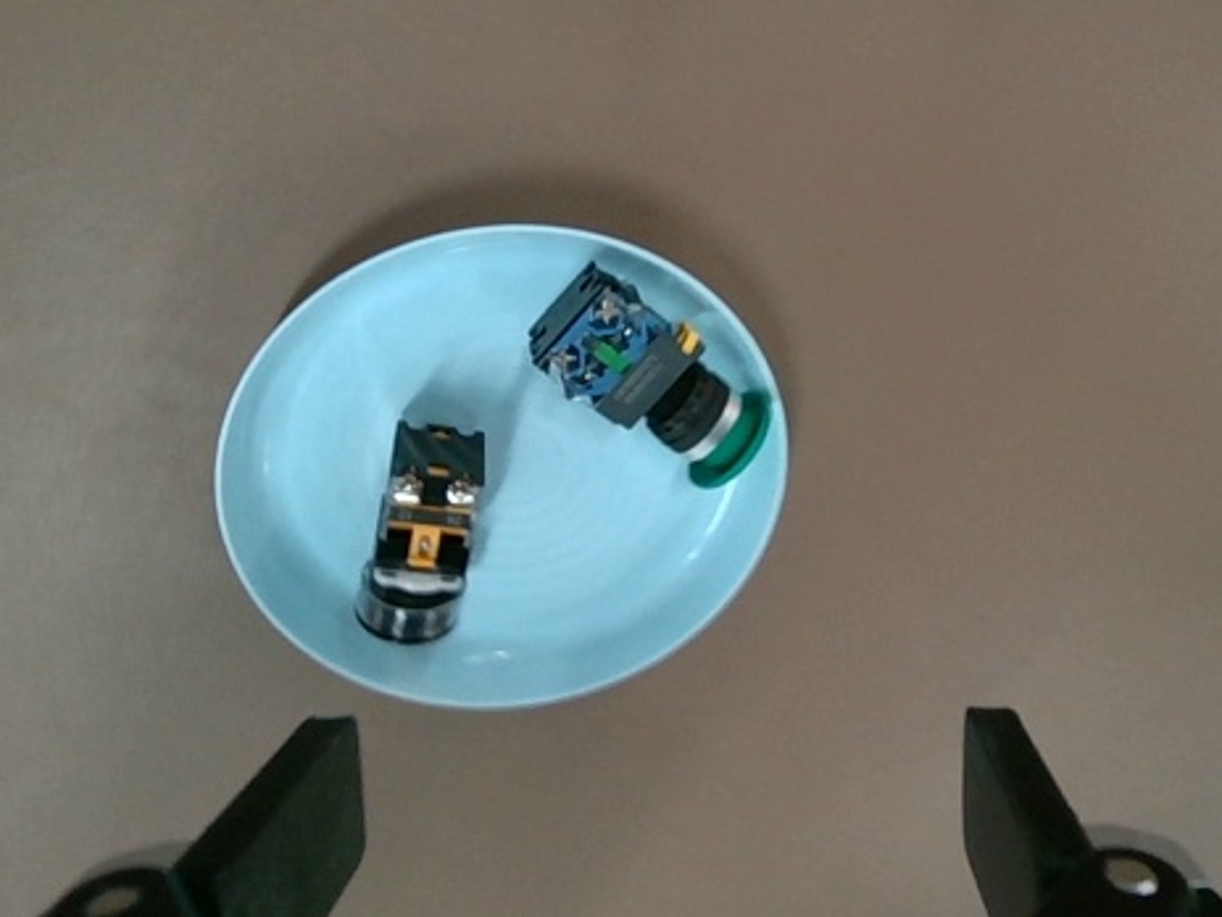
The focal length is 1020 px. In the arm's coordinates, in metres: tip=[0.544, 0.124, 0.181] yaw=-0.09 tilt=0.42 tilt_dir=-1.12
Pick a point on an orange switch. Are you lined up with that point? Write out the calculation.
Orange switch: at (422, 541)
Where the gripper would land: (573, 325)
Gap right in the picture: about -0.054 m
Gap up in the picture: about -0.065 m
Picture right, in the arm's axes = (cos(yaw), sin(yaw)) = (cos(-0.09), sin(-0.09)) = (0.996, -0.090)
Picture up, in the arm's axes = (-sin(yaw), cos(yaw)) = (0.090, 0.996)
Move = gap right * picture right + gap up * picture up = -0.054 * (0.996, -0.090) + (-0.065) * (0.090, 0.996) = (-0.060, -0.060) m
Goal = tip + move = (0.544, 0.124) + (-0.060, -0.060) = (0.484, 0.064) m
Length of the move = sqrt((-0.060)^2 + (-0.060)^2) = 0.085 m
Lined up (within 0.02 m)? 0.085 >= 0.02, so no
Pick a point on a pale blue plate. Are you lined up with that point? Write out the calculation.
Pale blue plate: at (593, 586)
Where the gripper would land: (573, 325)
Gap right in the picture: about 0.000 m
Gap up in the picture: about -0.121 m
Picture right, in the arm's axes = (cos(yaw), sin(yaw)) = (cos(-0.09), sin(-0.09)) = (0.996, -0.090)
Picture up, in the arm's axes = (-sin(yaw), cos(yaw)) = (0.090, 0.996)
Move = gap right * picture right + gap up * picture up = 0.000 * (0.996, -0.090) + (-0.121) * (0.090, 0.996) = (-0.011, -0.121) m
Goal = tip + move = (0.544, 0.124) + (-0.011, -0.121) = (0.533, 0.003) m
Length of the move = sqrt((-0.011)^2 + (-0.121)^2) = 0.121 m
Lined up (within 0.02 m)? 0.121 >= 0.02, so no
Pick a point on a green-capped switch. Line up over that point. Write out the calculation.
Green-capped switch: at (646, 383)
Where the gripper would land: (573, 325)
Gap right in the picture: about 0.020 m
Gap up in the picture: about -0.020 m
Picture right, in the arm's axes = (cos(yaw), sin(yaw)) = (cos(-0.09), sin(-0.09)) = (0.996, -0.090)
Picture up, in the arm's axes = (-sin(yaw), cos(yaw)) = (0.090, 0.996)
Move = gap right * picture right + gap up * picture up = 0.020 * (0.996, -0.090) + (-0.020) * (0.090, 0.996) = (0.018, -0.022) m
Goal = tip + move = (0.544, 0.124) + (0.018, -0.022) = (0.562, 0.102) m
Length of the move = sqrt(0.018^2 + (-0.022)^2) = 0.028 m
Lined up before moving (within 0.02 m)? 0.028 >= 0.02, so no
